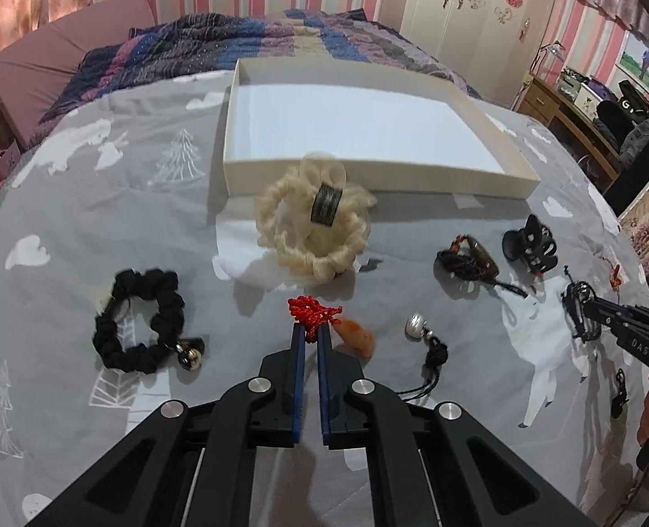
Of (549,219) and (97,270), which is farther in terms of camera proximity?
(549,219)

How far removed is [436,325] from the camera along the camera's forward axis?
16.9 cm

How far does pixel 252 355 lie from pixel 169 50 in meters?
1.649

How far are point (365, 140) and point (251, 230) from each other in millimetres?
159

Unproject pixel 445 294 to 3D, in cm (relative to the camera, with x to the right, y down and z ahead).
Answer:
(8.4, 2.2, 18.3)

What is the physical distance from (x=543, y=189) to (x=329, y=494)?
42.3 cm

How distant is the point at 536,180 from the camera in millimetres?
239

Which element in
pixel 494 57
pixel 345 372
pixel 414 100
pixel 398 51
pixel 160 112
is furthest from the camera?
pixel 494 57

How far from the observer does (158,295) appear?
140 millimetres

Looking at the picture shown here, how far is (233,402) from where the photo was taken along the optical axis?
0.063 meters

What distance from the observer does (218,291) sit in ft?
0.528

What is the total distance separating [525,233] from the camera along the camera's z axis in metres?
0.198

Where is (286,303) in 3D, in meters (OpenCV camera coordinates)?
(-0.022, 0.024, 0.164)

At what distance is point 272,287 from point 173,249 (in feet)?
0.243

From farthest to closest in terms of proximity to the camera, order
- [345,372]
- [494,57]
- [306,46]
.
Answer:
[494,57], [306,46], [345,372]

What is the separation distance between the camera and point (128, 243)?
0.166 meters

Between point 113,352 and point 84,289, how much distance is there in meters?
0.064

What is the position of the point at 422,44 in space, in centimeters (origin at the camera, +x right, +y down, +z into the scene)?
(88.1, -188.3, 176.3)

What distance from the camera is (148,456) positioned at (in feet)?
0.147

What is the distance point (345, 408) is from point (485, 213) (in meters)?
0.242

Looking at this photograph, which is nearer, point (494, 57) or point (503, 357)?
point (503, 357)

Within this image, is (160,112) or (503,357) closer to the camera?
(503,357)

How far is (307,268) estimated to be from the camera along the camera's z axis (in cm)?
16.8
